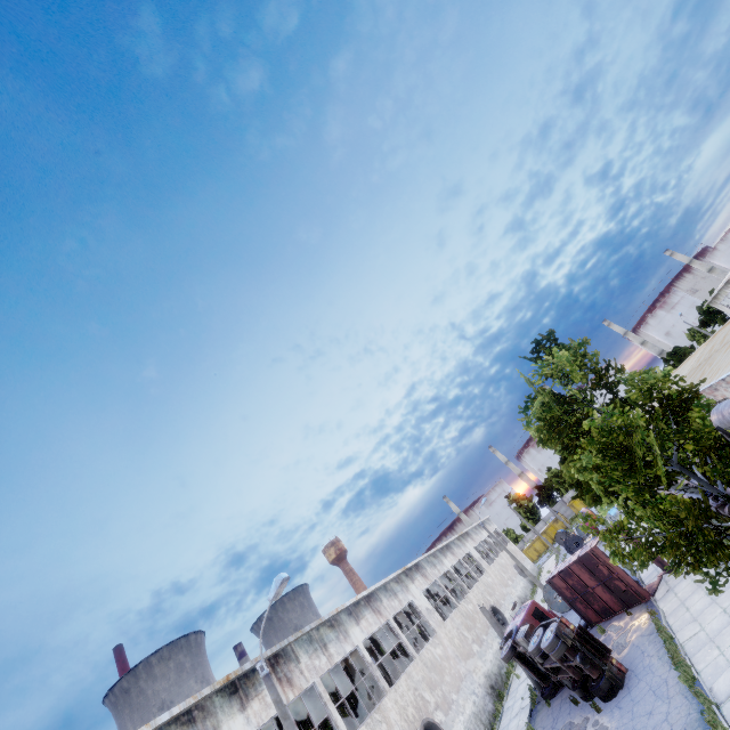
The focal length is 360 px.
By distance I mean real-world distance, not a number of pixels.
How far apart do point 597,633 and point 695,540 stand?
18.2 m

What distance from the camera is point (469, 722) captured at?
21.3 metres

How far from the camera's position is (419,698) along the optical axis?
20375mm

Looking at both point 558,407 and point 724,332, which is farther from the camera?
point 724,332

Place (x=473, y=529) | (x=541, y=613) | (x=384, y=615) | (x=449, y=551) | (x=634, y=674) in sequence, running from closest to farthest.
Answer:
(x=634, y=674) → (x=541, y=613) → (x=384, y=615) → (x=449, y=551) → (x=473, y=529)

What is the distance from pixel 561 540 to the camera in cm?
5250

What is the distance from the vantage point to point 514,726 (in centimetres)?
1995

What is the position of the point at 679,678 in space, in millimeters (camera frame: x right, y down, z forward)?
(10042, 10006, 11664)

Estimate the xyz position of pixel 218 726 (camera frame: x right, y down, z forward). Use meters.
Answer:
(-5.37, 13.22, 13.37)

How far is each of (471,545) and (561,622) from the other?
31.1 m

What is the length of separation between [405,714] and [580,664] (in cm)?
967

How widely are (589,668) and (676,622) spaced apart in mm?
4067

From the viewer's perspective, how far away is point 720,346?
17.8 metres

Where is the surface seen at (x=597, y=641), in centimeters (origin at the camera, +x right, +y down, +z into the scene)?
(985, 1173, 1548)

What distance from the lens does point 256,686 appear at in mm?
15336

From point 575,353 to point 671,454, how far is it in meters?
3.46

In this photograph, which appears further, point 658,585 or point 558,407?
point 658,585

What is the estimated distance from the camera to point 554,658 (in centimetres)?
1557

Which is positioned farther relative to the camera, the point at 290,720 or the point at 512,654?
the point at 512,654

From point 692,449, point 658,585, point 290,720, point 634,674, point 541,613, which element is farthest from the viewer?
point 541,613

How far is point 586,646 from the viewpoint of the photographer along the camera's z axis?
50.4 ft

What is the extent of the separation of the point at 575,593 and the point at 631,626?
4038mm

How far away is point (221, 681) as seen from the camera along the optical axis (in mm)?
14219
